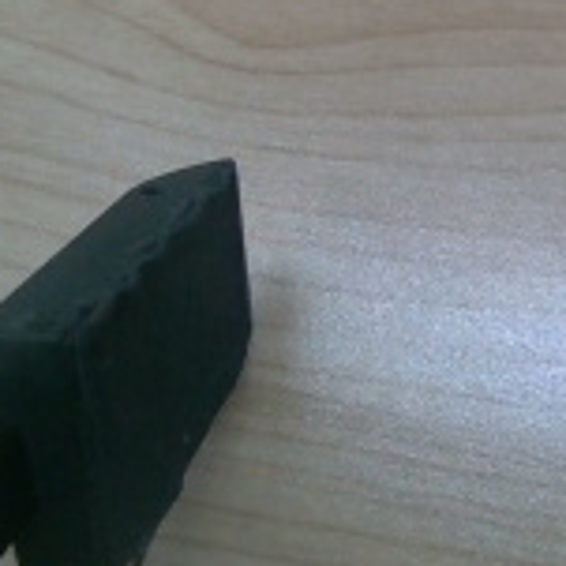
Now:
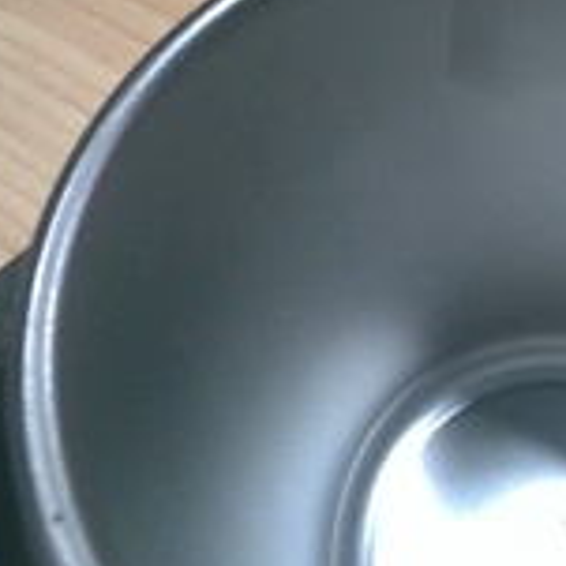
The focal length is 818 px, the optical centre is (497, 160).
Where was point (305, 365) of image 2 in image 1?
out of view
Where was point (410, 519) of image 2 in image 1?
out of view
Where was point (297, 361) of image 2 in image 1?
out of view
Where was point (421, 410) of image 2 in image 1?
out of view
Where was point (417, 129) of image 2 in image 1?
out of view
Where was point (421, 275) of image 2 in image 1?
out of view
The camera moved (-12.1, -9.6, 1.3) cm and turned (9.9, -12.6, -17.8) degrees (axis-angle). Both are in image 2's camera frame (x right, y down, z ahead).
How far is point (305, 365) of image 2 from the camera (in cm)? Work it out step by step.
In image 1: out of view, so can't triangulate
Depth by eye ~ 10.1 cm
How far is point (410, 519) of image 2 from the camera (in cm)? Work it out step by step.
In image 1: out of view, so can't triangulate
Depth by eye ~ 11.7 cm
